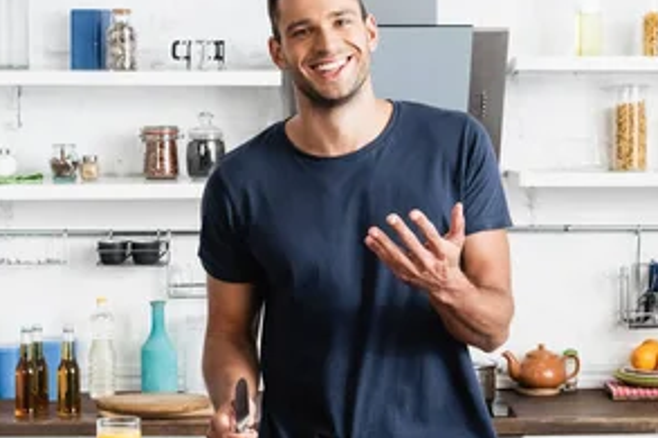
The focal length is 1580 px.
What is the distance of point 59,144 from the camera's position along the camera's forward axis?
16.3 ft

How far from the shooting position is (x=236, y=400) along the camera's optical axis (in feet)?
8.95

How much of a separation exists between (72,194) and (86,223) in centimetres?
33

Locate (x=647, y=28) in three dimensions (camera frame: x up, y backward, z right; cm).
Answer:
(59, -481, 98)

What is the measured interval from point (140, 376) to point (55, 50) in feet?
3.47

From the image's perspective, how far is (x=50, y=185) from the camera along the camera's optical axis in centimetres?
474

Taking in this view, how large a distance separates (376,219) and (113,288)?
233 cm

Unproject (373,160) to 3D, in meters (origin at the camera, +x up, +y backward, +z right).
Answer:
(0.11, -2.88, 0.08)

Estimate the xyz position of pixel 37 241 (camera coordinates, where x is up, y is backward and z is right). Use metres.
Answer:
(-0.07, -5.03, -0.92)

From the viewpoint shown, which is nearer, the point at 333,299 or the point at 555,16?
the point at 333,299

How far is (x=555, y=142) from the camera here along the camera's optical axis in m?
5.01

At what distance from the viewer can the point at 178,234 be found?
198 inches

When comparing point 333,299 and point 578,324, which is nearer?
point 333,299

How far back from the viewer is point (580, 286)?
503 centimetres

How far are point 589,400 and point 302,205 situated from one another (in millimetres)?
2092

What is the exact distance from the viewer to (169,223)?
198 inches

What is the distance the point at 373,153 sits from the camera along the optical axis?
9.48 feet

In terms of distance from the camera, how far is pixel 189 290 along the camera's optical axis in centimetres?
501

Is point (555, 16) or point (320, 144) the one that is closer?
point (320, 144)

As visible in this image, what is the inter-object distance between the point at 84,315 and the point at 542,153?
5.06ft

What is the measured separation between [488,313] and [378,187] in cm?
32
